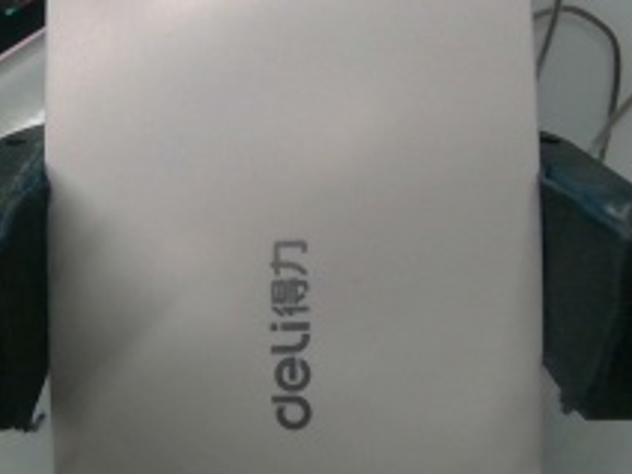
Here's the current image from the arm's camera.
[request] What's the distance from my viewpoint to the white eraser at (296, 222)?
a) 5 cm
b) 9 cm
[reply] b) 9 cm
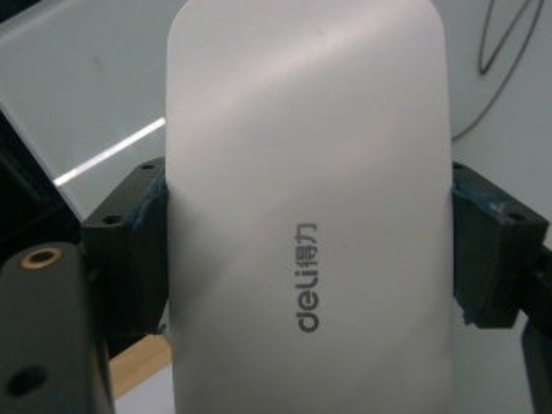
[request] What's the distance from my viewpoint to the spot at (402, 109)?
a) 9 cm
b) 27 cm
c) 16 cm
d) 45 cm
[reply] a) 9 cm
